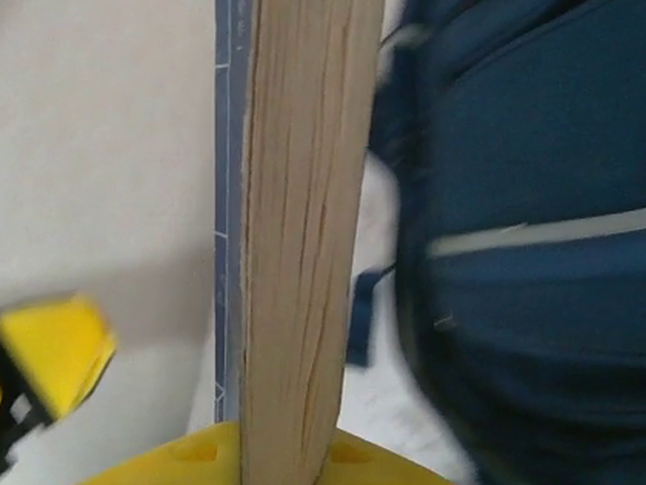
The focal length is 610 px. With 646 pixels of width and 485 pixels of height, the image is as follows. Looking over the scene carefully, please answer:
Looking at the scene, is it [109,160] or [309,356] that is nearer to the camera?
[309,356]

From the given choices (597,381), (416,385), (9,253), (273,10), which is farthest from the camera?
(9,253)

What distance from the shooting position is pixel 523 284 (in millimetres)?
304

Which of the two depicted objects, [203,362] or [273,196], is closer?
[273,196]

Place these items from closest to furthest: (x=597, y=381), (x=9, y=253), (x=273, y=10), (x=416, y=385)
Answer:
(x=273, y=10) < (x=597, y=381) < (x=416, y=385) < (x=9, y=253)

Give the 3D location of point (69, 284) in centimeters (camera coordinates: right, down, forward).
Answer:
(-33.1, 5.5, 76.5)

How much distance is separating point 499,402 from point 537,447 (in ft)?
0.108

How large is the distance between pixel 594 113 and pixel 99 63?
660 millimetres

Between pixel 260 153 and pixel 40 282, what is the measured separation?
0.775 meters

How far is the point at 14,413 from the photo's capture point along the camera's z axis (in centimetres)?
28.1

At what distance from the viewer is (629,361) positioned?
9.96 inches

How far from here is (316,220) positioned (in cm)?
6.2

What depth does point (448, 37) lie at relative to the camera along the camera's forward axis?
1.297ft

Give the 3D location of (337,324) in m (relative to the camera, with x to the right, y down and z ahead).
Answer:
(0.001, 0.009, 0.067)

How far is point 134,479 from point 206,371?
0.727 metres

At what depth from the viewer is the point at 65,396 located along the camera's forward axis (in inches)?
10.56

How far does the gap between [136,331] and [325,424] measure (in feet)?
2.612

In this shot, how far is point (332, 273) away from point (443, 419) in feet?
0.962

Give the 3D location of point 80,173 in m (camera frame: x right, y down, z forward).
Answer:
(-0.317, -0.090, 0.763)

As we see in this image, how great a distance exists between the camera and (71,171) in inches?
29.81

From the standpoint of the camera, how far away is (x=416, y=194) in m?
0.405

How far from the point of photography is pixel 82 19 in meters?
0.750

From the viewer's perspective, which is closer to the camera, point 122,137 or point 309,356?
point 309,356
